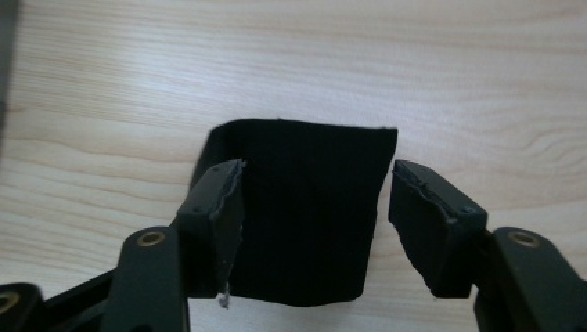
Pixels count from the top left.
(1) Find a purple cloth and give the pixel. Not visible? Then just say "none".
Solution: none
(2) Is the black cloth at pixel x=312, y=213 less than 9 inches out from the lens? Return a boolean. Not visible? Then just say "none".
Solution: true
